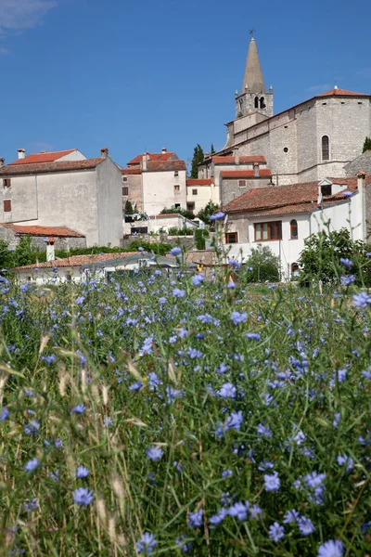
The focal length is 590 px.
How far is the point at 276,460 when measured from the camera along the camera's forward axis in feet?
6.51

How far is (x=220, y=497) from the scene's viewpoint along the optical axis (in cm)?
180

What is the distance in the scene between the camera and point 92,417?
224 cm

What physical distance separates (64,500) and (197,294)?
1150 millimetres

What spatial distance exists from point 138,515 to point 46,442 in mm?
433

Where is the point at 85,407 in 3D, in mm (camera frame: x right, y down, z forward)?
(-372, 480, 2193)

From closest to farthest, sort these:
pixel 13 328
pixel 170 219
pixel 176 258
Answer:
1. pixel 176 258
2. pixel 13 328
3. pixel 170 219

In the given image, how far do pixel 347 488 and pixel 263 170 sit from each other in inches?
2850

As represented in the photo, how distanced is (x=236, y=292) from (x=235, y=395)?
420mm

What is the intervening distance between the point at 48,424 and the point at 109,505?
3.13 ft

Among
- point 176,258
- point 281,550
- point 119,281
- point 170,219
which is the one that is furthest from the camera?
point 170,219

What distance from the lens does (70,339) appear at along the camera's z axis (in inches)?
155

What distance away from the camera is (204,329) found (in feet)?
9.20

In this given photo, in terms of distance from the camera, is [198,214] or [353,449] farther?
[198,214]

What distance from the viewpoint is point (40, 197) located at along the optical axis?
161 ft

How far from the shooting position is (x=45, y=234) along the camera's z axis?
137 ft

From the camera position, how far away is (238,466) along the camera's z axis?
6.75ft

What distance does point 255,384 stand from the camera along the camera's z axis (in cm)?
221

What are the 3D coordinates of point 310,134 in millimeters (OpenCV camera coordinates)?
(14873, -17195, 70000)

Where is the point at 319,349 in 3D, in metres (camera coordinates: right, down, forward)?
(0.69, 0.36, 3.01)

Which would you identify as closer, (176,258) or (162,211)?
(176,258)

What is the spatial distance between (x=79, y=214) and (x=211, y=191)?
31.4m

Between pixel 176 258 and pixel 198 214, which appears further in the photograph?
pixel 198 214
